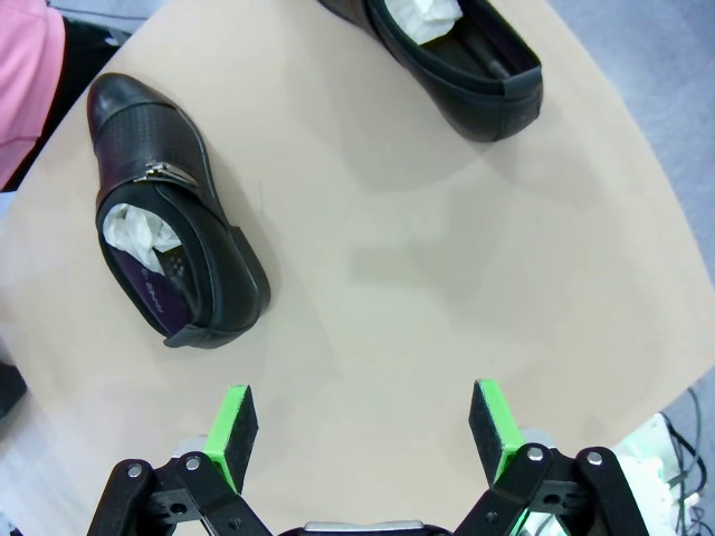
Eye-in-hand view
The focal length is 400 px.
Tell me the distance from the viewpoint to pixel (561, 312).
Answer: Close to 11.5 inches.
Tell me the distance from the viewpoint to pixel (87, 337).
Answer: Close to 14.4 inches.
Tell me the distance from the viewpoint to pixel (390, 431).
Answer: Close to 13.0 inches.
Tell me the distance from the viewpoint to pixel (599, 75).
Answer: Close to 10.1 inches.
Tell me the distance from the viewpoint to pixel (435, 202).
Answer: Close to 11.6 inches.
